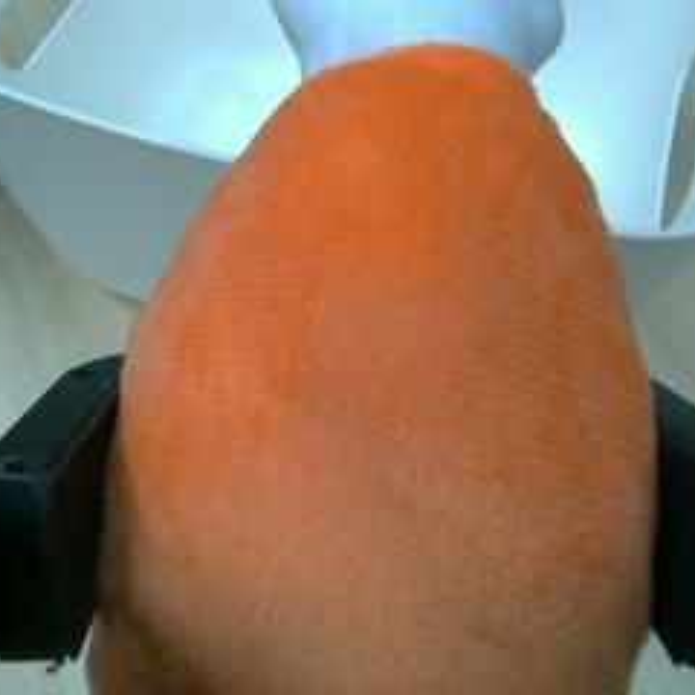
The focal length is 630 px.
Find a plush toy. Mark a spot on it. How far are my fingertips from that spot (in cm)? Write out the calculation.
Where the fingertips would meet: pixel (337, 395), depth ≈ 11.2 cm
Plush toy: pixel (386, 406), depth ≈ 5.8 cm
Forward = object depth - fingertip depth = 5.8 - 11.2 = -5.4 cm
Right of the fingertips ≈ 0.0 cm
Down from the fingertips ≈ -0.3 cm
Distance = √(forward² + right² + down²) = √((-5.4)² + 0.0² + (-0.3)²) = 5.4 cm
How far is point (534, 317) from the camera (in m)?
0.061
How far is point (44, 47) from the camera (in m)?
0.263
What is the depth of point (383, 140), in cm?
6.5
